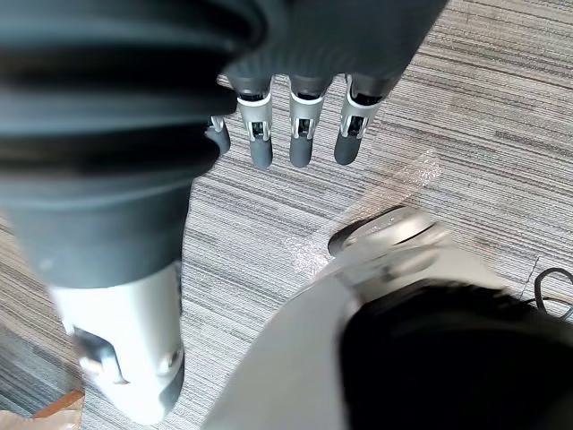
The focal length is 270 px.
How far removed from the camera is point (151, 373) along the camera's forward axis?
82mm

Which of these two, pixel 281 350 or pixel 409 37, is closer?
pixel 409 37

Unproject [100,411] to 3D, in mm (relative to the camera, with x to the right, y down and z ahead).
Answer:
(-495, 515, 741)

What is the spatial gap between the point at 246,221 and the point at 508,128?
0.53 metres

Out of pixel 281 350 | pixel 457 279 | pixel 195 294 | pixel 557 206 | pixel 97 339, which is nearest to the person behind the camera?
pixel 97 339

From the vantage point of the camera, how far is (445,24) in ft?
1.62

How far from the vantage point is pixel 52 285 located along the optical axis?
62mm

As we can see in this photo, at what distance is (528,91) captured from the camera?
0.47 metres

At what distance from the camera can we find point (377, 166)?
537mm

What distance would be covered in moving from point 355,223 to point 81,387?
2.855ft

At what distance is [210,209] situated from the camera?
0.62 meters

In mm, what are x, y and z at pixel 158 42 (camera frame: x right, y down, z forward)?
(-20, -31, 45)

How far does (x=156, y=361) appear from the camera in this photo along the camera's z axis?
0.262ft

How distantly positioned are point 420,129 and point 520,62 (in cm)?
20.0

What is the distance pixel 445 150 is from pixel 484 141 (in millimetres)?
68

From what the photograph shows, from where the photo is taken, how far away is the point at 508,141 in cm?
48.7

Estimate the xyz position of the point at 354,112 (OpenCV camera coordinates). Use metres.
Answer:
(0.038, -0.057, 0.136)

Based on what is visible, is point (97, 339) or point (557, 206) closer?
point (97, 339)

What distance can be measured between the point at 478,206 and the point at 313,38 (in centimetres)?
57.1

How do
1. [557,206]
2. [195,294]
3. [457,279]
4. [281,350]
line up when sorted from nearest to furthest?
[281,350], [457,279], [557,206], [195,294]

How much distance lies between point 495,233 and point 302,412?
0.56 metres

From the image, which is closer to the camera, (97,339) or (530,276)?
(97,339)

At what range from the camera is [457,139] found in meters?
0.50
